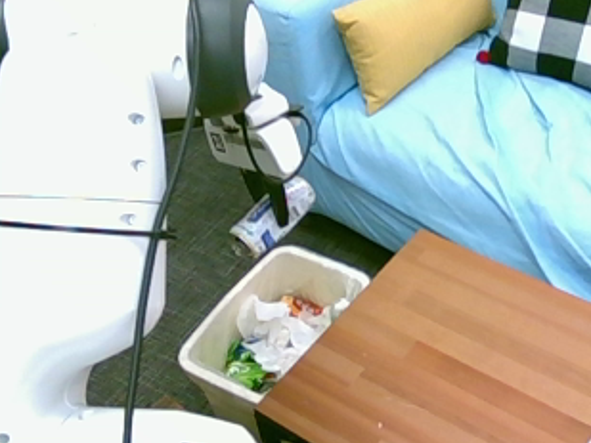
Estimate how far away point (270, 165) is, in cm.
105.9
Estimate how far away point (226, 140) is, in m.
1.12
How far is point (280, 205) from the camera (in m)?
1.14
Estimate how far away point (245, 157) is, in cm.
110.2
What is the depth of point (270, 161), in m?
1.05
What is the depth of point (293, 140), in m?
1.04
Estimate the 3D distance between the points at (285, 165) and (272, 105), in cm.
8.1
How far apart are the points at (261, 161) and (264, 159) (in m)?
0.01
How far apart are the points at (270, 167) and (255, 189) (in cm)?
10.3
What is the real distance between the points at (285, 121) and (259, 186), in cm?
15.2
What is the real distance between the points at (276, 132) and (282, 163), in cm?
4.2
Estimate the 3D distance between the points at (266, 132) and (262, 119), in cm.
1.8
